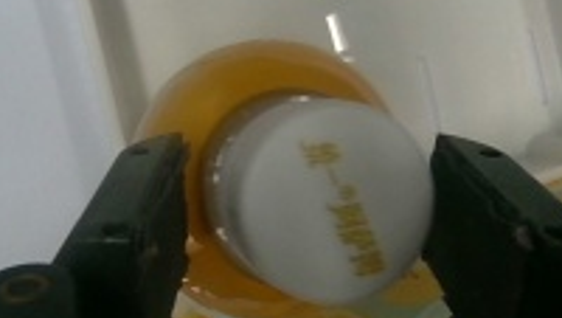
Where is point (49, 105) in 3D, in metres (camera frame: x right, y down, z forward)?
(-0.091, -0.021, 0.235)

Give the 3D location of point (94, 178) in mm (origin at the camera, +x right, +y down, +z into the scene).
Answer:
(-75, 8, 239)

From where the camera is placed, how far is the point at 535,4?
0.280 metres

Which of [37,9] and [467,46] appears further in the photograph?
[467,46]

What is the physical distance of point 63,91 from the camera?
23.6cm

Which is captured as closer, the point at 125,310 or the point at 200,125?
the point at 125,310

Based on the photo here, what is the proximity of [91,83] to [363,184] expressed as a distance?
0.176 metres

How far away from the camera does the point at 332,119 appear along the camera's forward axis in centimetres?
8.9

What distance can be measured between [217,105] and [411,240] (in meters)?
0.049

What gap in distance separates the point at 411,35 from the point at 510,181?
0.190m

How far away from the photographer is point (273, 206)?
0.087m

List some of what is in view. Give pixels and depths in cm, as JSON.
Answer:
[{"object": "white screw cap", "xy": [313, 201], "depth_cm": 8.8}]

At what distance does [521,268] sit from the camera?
7.4 cm

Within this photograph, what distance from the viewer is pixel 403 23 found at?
0.872 feet

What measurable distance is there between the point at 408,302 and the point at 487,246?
4.54 inches

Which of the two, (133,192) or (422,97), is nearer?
(133,192)

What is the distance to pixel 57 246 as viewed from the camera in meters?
0.237

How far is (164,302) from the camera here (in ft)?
0.278
